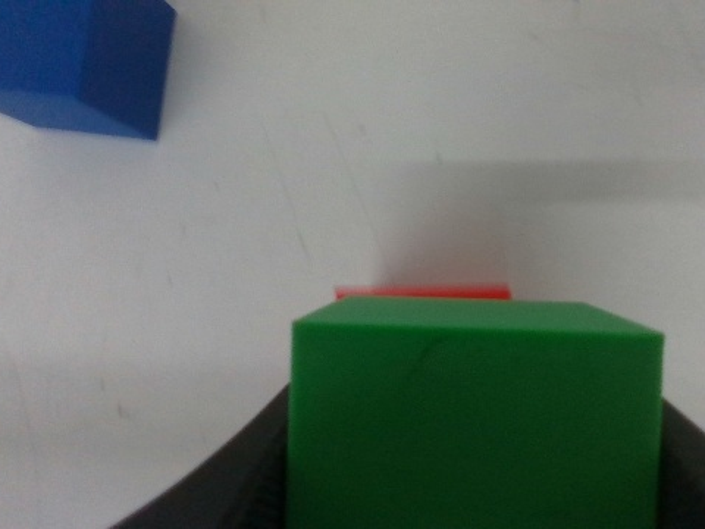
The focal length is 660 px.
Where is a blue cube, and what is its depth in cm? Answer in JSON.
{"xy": [60, 59], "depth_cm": 19.7}
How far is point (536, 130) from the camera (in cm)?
23.7
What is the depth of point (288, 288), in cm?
23.6
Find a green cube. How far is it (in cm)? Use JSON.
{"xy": [478, 404], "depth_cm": 9.3}
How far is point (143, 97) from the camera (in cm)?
23.1
